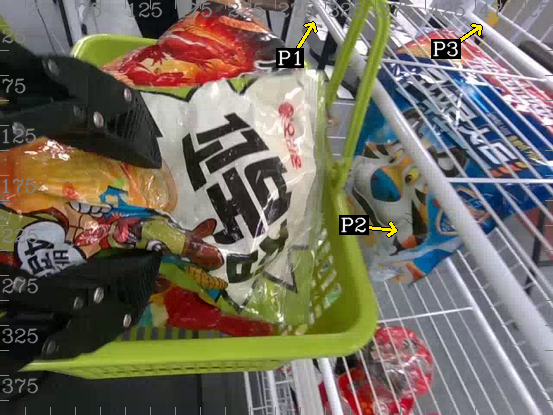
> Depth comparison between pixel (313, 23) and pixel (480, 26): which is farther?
Pixel (313, 23).
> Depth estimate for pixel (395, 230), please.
About 43.1 cm.
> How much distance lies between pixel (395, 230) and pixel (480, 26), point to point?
About 31.1 cm.
